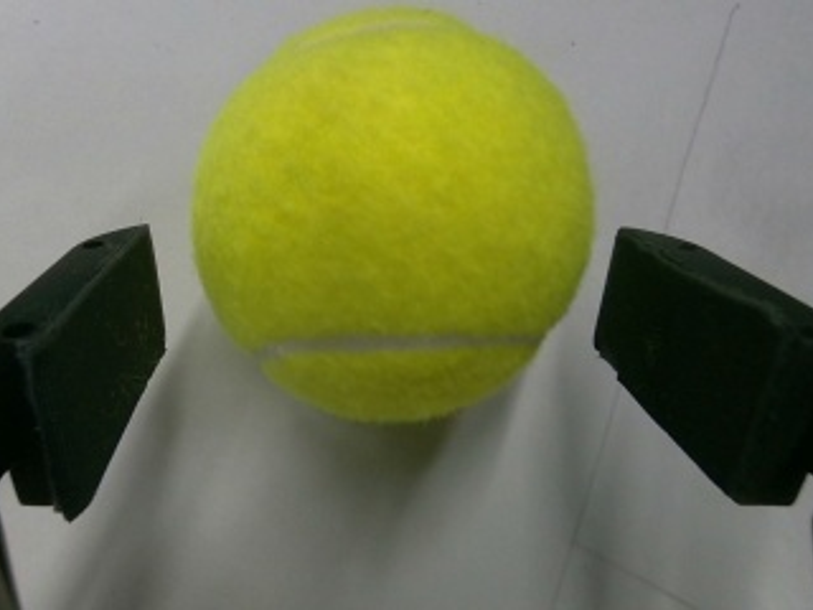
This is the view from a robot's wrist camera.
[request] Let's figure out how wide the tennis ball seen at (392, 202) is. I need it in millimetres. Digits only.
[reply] 59
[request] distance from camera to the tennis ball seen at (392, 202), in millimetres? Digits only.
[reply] 67
